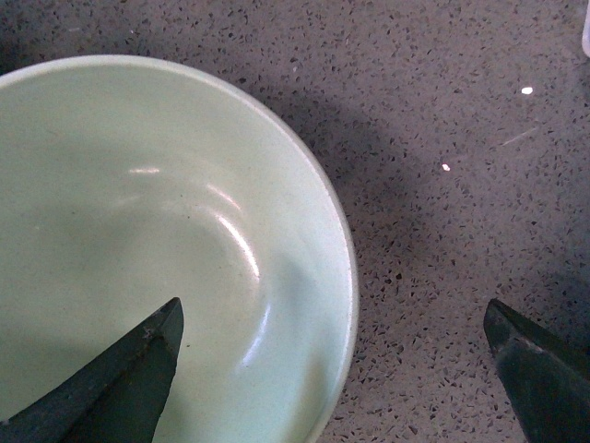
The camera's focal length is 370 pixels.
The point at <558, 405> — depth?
Roughly 3.0 inches
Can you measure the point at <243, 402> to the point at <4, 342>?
Roughly 3.7 inches
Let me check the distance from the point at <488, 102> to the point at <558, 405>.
Roughly 5.6 inches
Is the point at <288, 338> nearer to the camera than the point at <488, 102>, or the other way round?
The point at <288, 338>
